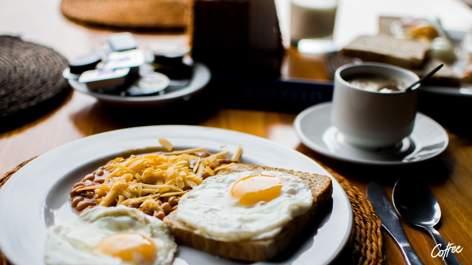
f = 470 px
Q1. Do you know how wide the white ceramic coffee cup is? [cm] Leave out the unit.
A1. 8.1

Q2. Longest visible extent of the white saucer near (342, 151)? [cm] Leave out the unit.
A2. 15.1

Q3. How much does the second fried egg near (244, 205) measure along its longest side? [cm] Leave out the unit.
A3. 10.2

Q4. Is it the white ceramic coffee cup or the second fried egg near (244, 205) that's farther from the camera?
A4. white ceramic coffee cup

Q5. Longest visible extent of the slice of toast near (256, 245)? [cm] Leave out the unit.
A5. 11.4

